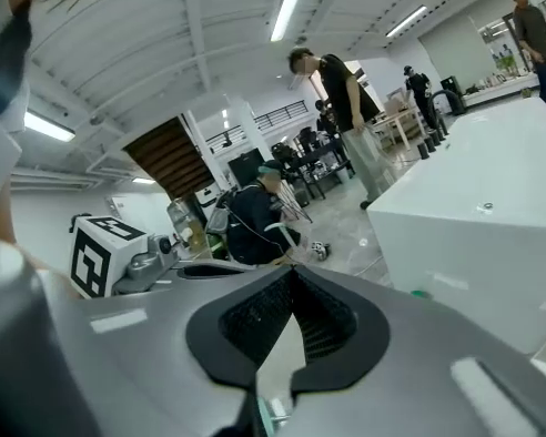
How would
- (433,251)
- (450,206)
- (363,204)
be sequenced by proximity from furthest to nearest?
(363,204) → (433,251) → (450,206)

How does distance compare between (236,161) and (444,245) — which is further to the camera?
(236,161)

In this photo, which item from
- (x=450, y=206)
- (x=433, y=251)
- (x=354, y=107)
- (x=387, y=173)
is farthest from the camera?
(x=387, y=173)

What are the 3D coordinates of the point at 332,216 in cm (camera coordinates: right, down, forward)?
(70.9, -0.8, 192.4)

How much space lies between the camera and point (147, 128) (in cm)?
223.8

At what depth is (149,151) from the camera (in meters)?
2.883

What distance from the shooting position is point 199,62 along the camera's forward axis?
61.26 inches

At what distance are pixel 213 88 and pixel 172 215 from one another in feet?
8.640

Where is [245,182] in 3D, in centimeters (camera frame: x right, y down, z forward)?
(-31.9, -40.9, 189.1)

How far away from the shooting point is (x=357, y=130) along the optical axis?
1.002 m

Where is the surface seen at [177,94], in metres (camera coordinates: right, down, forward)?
(-1.676, -1.948, 2.150)

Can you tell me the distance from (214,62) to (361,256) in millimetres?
3088

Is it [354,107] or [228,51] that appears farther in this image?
[228,51]

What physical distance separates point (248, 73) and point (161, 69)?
5.162ft

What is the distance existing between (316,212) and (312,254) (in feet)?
3.578

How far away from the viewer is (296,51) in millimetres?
938

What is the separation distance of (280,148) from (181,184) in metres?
2.613

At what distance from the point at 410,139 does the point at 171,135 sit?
17.438 feet

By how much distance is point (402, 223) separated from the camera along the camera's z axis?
1.429 ft

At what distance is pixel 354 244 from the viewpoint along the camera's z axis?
4.085 ft

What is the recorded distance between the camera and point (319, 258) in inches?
53.63

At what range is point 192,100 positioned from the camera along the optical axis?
2261 millimetres
